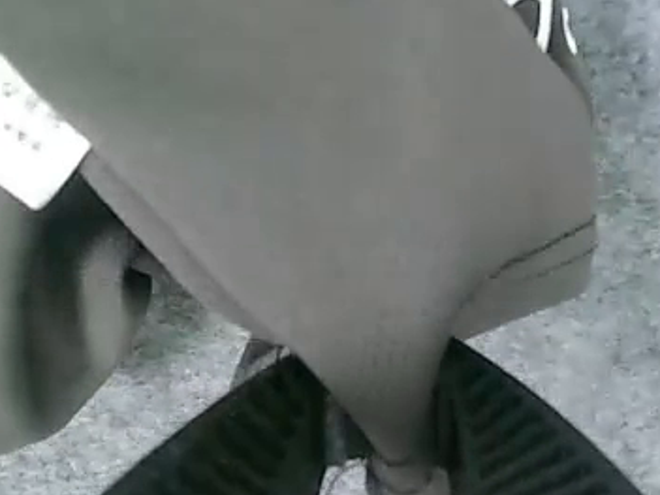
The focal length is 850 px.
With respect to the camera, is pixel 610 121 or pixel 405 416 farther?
pixel 610 121

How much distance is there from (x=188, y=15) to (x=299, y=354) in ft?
0.162

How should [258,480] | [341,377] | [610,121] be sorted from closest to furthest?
[258,480], [341,377], [610,121]

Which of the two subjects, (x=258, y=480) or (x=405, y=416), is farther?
(x=405, y=416)

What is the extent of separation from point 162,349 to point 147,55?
88mm

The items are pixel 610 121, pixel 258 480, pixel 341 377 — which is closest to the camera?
pixel 258 480

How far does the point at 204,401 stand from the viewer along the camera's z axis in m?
0.196

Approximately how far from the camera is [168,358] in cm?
19.1

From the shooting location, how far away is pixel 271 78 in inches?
4.62

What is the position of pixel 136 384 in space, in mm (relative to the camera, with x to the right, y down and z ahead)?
(-42, 30, 195)

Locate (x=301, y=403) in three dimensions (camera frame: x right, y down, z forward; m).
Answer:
(-0.004, 0.021, 0.117)

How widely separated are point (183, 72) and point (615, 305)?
0.106 m

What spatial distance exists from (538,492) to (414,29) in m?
0.063

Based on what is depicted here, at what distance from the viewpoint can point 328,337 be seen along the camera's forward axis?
0.123 metres

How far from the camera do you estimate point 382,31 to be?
0.380ft

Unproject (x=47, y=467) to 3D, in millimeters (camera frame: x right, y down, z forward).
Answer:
(-65, 51, 207)

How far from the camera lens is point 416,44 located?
0.381ft

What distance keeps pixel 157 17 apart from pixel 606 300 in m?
0.110

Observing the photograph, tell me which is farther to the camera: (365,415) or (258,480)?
(365,415)

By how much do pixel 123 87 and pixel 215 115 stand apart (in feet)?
0.041

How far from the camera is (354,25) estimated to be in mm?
116

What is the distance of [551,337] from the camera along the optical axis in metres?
0.181

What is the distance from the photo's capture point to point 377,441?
0.412 feet
